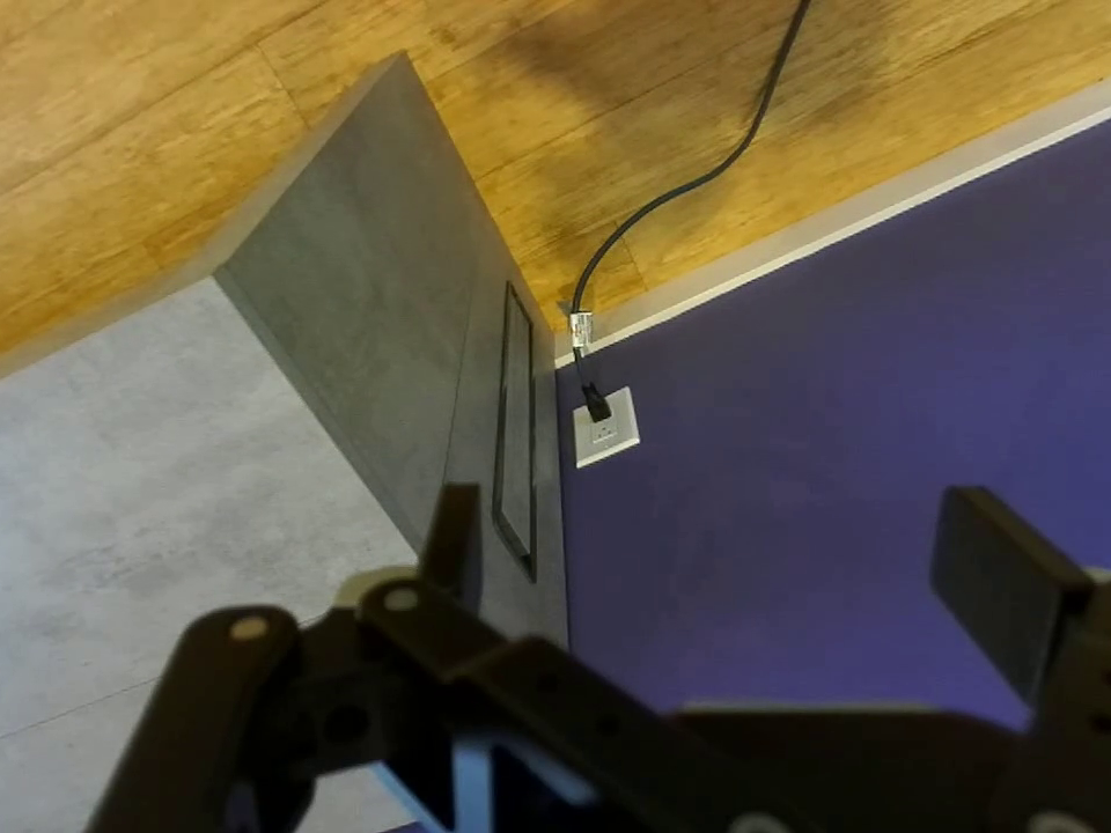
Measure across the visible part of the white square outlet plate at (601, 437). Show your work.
Real size: about 7.6 cm
Edges: (575, 439), (635, 414)
Size in pixels = sqrt((635 - 575)^2 + (439 - 414)^2) = 65 px
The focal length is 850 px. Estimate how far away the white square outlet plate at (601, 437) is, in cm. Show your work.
Distance from the camera = focal length * real size / size in pixels = 850 * 7.6 / 65 = 99.4 cm
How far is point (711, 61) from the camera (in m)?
1.070
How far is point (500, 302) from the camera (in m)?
1.008
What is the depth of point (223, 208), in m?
1.142
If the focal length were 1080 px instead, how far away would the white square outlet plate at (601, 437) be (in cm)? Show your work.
Distance from the camera = focal length * real size / size in pixels = 1080 * 7.6 / 65 = 126.3 cm
